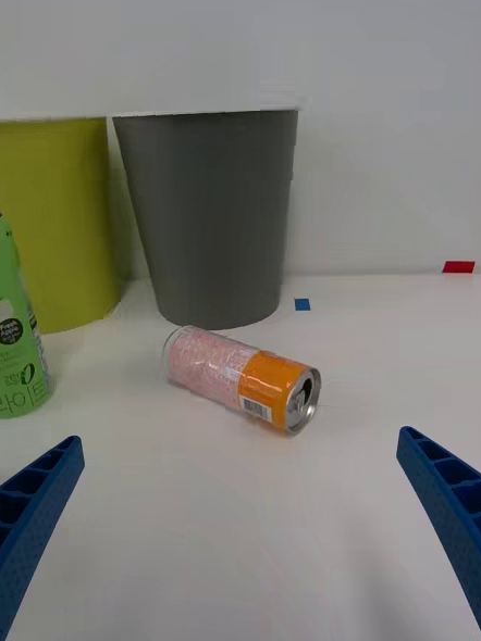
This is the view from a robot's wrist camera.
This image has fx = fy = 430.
From the viewpoint of this photo, the pink can at (x=243, y=381) is 324 millimetres away.
The estimated depth of the spot at pixel (x=273, y=305) from the camera is 522 millimetres.
From the lens, the spot at pixel (x=307, y=625) is about 207 millimetres away.
Of the spot at pixel (x=139, y=560) and the spot at pixel (x=234, y=462), the one farther from the camera is the spot at pixel (x=234, y=462).
Measured from the camera, the spot at pixel (x=108, y=344) is 468 millimetres away.
The Euclidean distance from the spot at pixel (x=273, y=305) to the pink can at (x=243, y=381) measures 212 millimetres.
When the spot at pixel (x=28, y=286) and the spot at pixel (x=84, y=495) are compared by distance to the camera, the closer is the spot at pixel (x=84, y=495).
